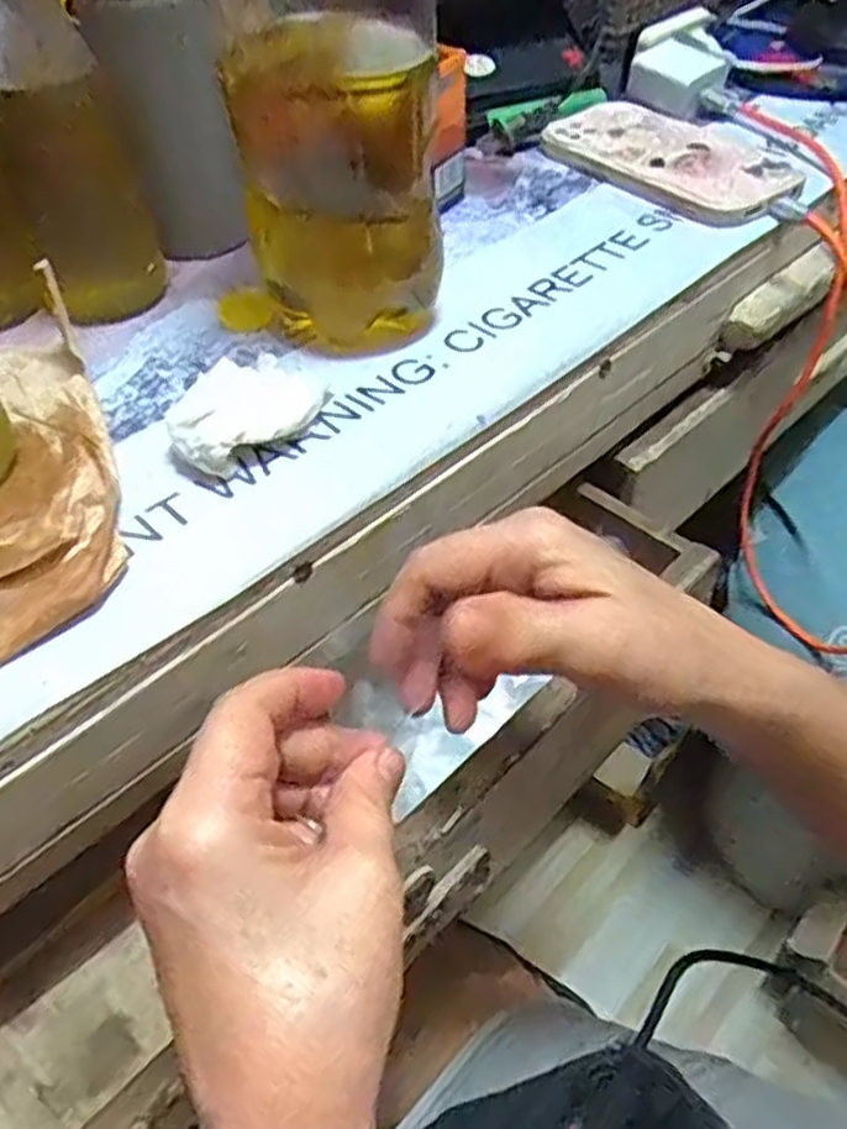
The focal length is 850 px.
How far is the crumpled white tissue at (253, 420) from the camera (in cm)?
38.4
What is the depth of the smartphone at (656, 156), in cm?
54.6
